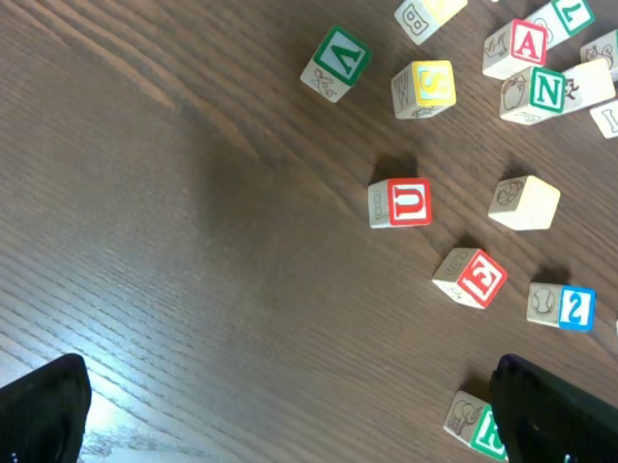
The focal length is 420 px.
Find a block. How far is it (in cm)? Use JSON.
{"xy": [339, 62], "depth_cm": 26.2}
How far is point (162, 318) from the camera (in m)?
0.262
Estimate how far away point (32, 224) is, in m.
0.247
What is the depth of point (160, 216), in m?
0.264
